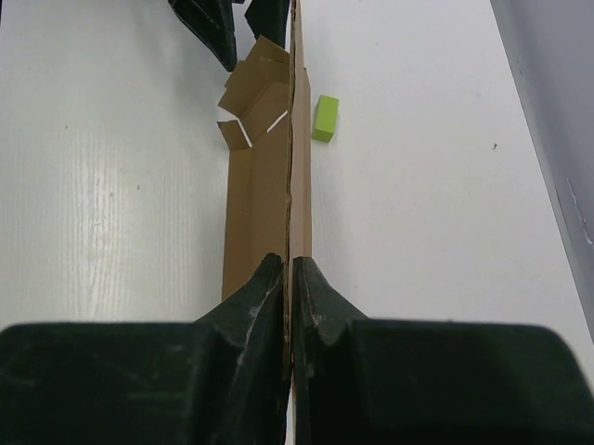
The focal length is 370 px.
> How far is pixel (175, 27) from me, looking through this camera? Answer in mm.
459 millimetres
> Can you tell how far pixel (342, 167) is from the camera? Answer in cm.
46.0 centimetres
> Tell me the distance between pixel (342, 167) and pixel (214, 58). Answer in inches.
8.3 inches
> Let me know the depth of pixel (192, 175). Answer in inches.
16.3 inches
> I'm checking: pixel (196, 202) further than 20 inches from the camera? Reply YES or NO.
NO
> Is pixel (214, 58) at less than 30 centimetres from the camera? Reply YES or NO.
NO
